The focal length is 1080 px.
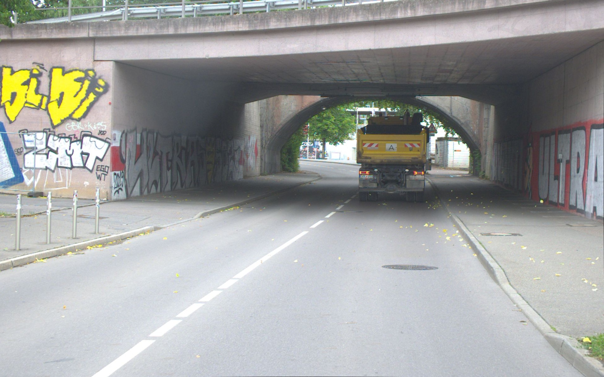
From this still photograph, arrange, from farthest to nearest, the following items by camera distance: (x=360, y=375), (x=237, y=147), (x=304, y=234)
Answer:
(x=237, y=147), (x=304, y=234), (x=360, y=375)

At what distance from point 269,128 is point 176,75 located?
28.2 m

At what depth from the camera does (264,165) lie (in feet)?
219

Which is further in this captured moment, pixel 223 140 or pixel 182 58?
pixel 223 140

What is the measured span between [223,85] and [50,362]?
128 ft

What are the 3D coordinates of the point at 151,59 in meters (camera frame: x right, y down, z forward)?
(-4.63, -3.89, 33.58)

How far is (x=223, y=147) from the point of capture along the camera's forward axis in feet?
170

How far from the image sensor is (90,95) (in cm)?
3451

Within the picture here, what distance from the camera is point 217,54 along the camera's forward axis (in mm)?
32530

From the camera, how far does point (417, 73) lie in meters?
39.8

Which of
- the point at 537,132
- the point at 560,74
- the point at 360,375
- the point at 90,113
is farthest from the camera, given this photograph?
the point at 537,132

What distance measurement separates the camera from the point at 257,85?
49.9 m

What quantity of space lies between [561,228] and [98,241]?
1039cm

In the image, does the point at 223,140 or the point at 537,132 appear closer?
the point at 537,132

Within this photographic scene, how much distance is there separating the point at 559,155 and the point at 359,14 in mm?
10563

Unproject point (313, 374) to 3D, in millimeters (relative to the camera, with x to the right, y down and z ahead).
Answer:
(106, 1435, 8204)

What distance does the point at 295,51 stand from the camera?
31029 millimetres

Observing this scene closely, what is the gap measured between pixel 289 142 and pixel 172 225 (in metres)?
49.6

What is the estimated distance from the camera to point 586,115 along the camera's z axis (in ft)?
99.4

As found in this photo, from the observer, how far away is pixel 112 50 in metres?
34.1

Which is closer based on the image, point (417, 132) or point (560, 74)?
point (560, 74)

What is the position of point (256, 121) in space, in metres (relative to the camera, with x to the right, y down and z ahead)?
(-2.55, -3.74, 63.89)

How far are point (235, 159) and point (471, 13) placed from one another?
2989 centimetres
